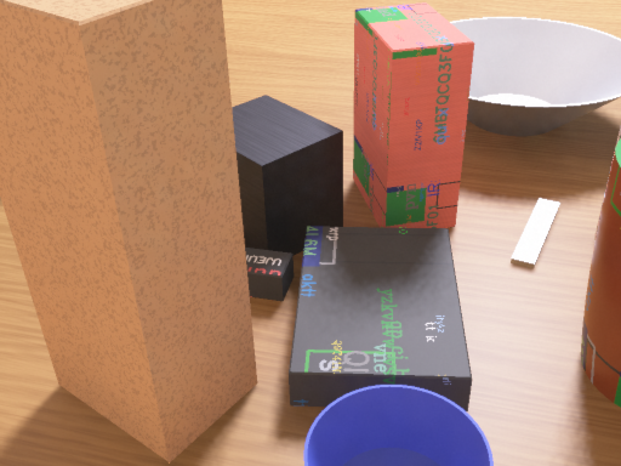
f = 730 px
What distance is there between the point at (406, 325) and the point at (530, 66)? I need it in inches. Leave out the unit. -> 13.3
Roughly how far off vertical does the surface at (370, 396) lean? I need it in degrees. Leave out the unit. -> 5
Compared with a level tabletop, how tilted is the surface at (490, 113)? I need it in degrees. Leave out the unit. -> 42
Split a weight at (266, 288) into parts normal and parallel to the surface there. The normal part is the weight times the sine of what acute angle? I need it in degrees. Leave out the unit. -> 0
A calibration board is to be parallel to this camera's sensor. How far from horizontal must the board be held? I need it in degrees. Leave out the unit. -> 56
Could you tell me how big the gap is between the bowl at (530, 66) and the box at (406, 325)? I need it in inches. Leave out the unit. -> 4.5
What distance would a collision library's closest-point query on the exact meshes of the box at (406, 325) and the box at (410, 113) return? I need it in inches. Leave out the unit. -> 0.8
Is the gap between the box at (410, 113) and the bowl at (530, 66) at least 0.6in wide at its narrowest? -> Yes
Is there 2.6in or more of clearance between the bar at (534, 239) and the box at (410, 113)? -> No
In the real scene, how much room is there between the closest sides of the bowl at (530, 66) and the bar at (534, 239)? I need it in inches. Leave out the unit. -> 2.3
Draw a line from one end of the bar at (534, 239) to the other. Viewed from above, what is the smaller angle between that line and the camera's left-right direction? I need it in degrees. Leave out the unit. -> 63
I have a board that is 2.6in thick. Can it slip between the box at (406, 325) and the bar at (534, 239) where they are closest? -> No
